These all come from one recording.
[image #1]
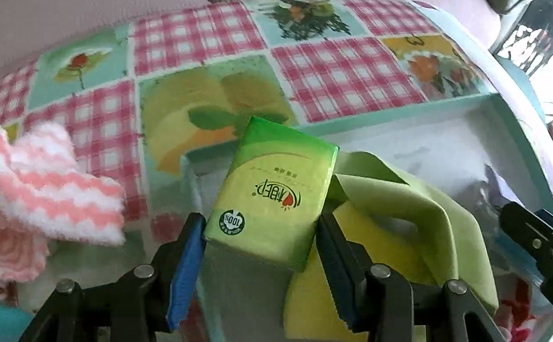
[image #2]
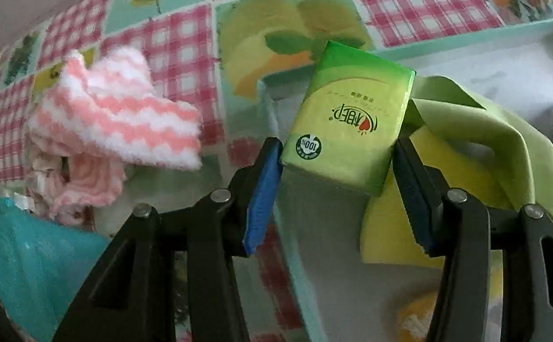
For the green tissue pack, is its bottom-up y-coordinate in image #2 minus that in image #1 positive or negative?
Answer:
positive
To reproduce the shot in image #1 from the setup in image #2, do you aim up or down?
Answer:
up
